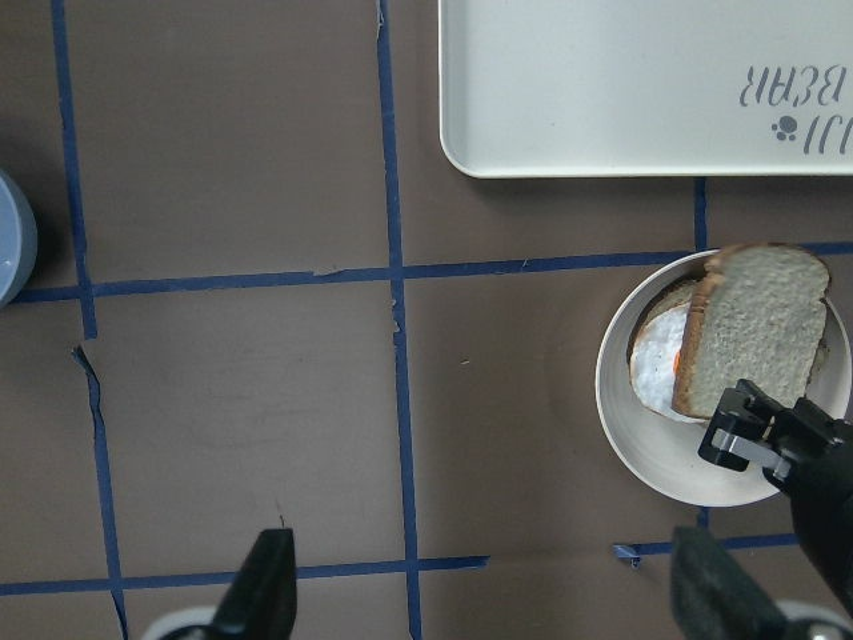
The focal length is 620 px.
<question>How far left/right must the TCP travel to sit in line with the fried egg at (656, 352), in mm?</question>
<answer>157 millimetres to the right</answer>
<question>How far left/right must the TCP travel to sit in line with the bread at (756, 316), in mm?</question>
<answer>223 millimetres to the right</answer>
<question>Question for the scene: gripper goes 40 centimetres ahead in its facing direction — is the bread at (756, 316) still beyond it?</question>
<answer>No</answer>
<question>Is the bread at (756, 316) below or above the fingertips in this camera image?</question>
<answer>Above</answer>
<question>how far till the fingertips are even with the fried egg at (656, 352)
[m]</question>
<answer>0.312 metres</answer>
